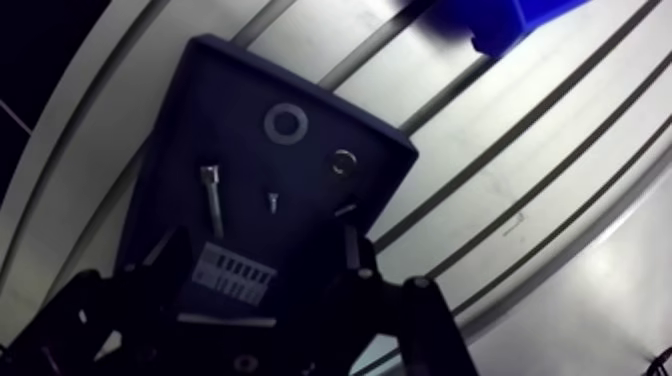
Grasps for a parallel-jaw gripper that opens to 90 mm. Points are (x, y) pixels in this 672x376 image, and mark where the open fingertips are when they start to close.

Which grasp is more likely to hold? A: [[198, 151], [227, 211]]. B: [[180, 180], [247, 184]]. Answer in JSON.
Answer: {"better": "B", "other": "finger_hits_object"}

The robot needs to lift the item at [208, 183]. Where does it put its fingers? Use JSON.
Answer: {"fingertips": [[192, 196], [240, 199]]}

